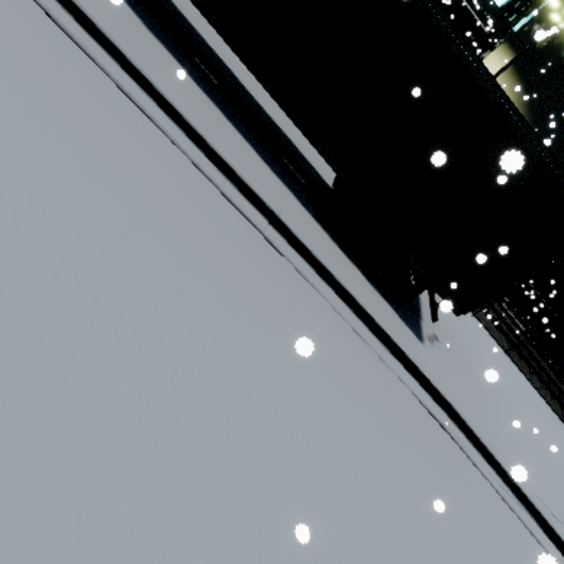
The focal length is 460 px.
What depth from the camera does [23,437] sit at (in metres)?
2.81

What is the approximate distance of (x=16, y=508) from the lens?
2568 millimetres

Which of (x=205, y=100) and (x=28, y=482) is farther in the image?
(x=205, y=100)

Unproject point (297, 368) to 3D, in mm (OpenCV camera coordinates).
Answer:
(200, 1018, 5486)

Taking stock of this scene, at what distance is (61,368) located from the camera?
325 cm

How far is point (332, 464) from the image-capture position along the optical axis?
4862 mm

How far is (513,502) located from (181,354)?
699 cm

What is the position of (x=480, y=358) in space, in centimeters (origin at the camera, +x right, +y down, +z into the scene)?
(522, 200, 1193)

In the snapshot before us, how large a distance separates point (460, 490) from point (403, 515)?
201 centimetres

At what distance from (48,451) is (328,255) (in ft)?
18.6

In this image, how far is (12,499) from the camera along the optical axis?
8.45ft

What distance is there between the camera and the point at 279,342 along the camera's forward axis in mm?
5547

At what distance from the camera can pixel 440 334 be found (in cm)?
1037

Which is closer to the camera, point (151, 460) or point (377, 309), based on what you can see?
point (151, 460)

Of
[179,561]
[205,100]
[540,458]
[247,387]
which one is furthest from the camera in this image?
[540,458]

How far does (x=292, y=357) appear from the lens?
18.2 feet

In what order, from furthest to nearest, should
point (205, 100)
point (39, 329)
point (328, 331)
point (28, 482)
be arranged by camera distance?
1. point (205, 100)
2. point (328, 331)
3. point (39, 329)
4. point (28, 482)

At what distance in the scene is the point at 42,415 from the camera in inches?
117

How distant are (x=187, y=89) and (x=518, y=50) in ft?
73.5

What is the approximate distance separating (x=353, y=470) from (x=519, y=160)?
3.56 meters

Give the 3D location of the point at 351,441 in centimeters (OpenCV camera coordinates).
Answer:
(82, 185, 541)

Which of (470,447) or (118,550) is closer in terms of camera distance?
(118,550)

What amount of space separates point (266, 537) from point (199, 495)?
680 millimetres
